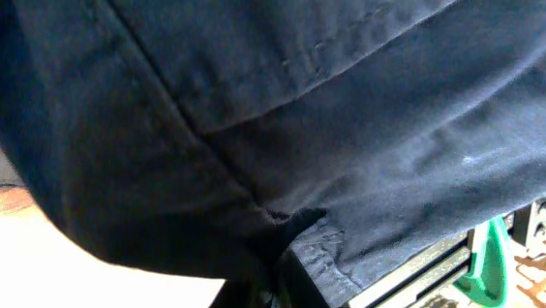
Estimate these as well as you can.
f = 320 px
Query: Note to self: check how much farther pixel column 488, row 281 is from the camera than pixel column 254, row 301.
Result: 5.1 inches
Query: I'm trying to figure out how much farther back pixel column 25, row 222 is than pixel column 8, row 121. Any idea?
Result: 1.0 inches
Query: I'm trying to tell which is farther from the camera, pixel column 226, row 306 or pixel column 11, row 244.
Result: Pixel column 11, row 244
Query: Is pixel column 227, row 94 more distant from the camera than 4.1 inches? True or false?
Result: False
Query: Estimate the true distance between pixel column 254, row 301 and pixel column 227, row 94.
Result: 2.0 inches
